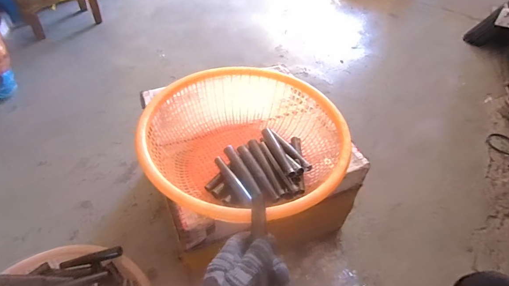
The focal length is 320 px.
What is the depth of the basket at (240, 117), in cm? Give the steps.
Opposite edges: (135, 145), (352, 145)
Real size: about 46.9 cm
Size in the image = 352 - 135 = 217 px
Distance = focal length * real size / size in the image = 320 * 46.9 / 217 = 69.2 cm
